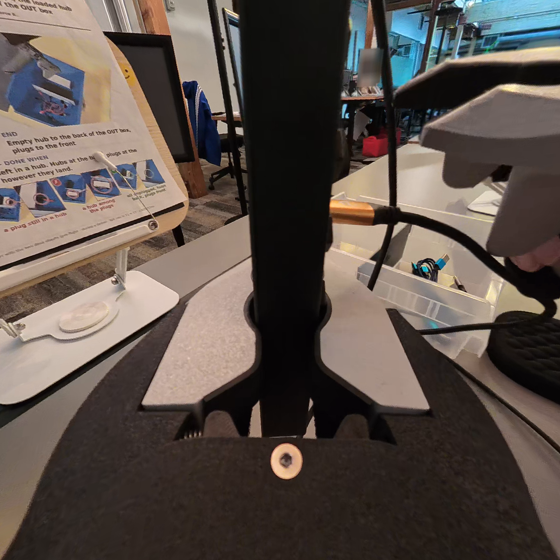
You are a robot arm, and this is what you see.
Where along the depth axis is the table @ (193, 263), counting from the camera?
(A) 272 mm
(B) 142 mm
(C) 520 mm
(D) 993 mm
=> (C)
the point at (510, 441) vs the point at (343, 362), which is further away
(A) the point at (343, 362)
(B) the point at (510, 441)
=> (B)
Estimate the camera's range to the point at (548, 145).
(A) 45 mm
(B) 30 mm
(C) 69 mm
=> (C)
Please tell me the depth of the point at (11, 395) as seen from the camera.
(A) 165 mm
(B) 554 mm
(C) 302 mm
=> (C)
How far away from the viewer does the point at (471, 384) sit?
(A) 170 mm
(B) 279 mm
(C) 104 mm
=> (B)
Which one is closer up, the point at (502, 63) or the point at (22, 199)?
(A) the point at (502, 63)
(B) the point at (22, 199)
=> (A)
Tell me how far it is between the table @ (193, 263) and the point at (502, 63).
(A) 940 mm
(B) 496 mm
(C) 262 mm
=> (B)
